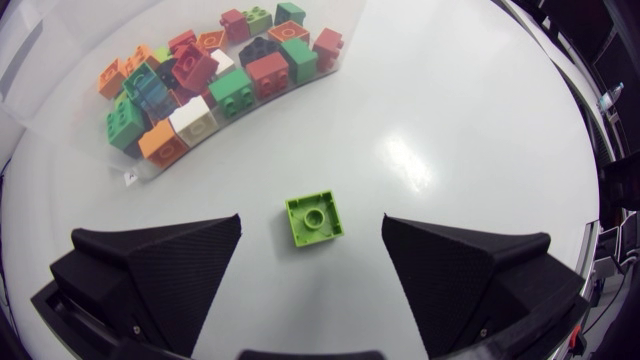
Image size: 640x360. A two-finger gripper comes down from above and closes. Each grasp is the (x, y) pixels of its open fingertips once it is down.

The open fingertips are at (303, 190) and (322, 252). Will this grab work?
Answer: Yes

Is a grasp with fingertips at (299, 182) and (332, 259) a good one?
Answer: Yes

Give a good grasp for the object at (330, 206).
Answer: [[275, 230], [348, 211]]

